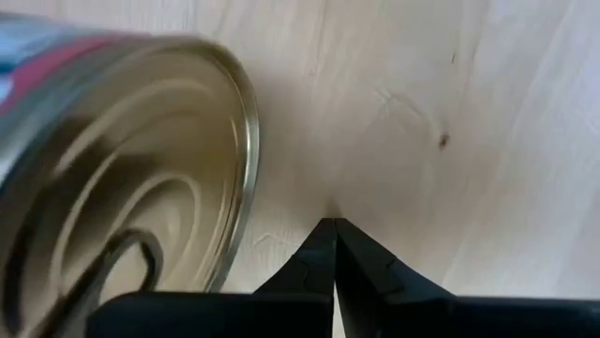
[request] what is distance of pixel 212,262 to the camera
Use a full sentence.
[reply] The distance between the lens and pixel 212,262 is 0.105 meters.
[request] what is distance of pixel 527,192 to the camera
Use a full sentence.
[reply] The distance between the lens and pixel 527,192 is 0.092 meters.
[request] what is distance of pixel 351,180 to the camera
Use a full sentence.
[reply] The distance between the lens and pixel 351,180 is 0.098 meters.
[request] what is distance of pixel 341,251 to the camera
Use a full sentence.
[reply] The distance between the lens and pixel 341,251 is 0.083 meters.
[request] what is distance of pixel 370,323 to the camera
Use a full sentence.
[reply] The distance between the lens and pixel 370,323 is 0.064 meters.
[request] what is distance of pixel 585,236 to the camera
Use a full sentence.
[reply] The distance between the lens and pixel 585,236 is 0.092 meters.
